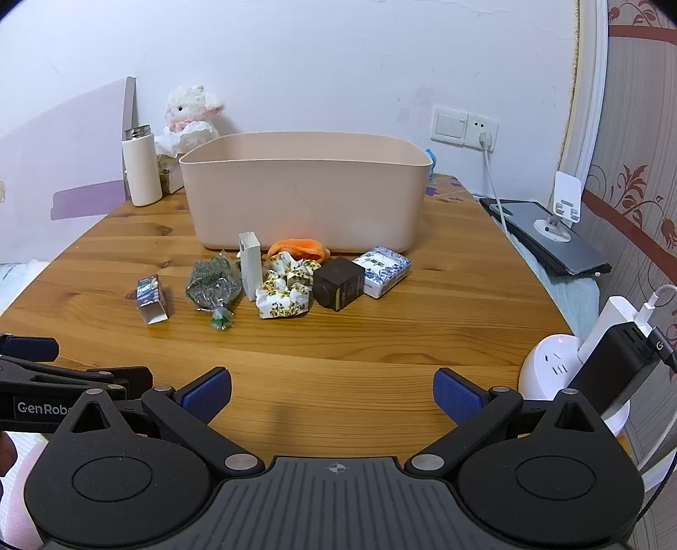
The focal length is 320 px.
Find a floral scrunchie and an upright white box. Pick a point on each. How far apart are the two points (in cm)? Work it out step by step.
Floral scrunchie: at (285, 291), depth ≈ 28.9 cm
Upright white box: at (250, 264), depth ≈ 27.7 cm
Offset across the image ≈ 4.0 cm
Depth offset = 28.9 - 27.7 = 1.2 cm
Total distance = √(offset across the image² + depth offset²) = √(4.0² + 1.2²) = 4.2 cm
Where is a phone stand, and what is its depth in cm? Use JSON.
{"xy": [560, 207], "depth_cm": 51.2}
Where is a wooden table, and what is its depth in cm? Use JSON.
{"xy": [444, 305], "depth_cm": 31.1}
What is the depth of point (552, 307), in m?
0.315
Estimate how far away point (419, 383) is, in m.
0.233
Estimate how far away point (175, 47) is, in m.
0.532
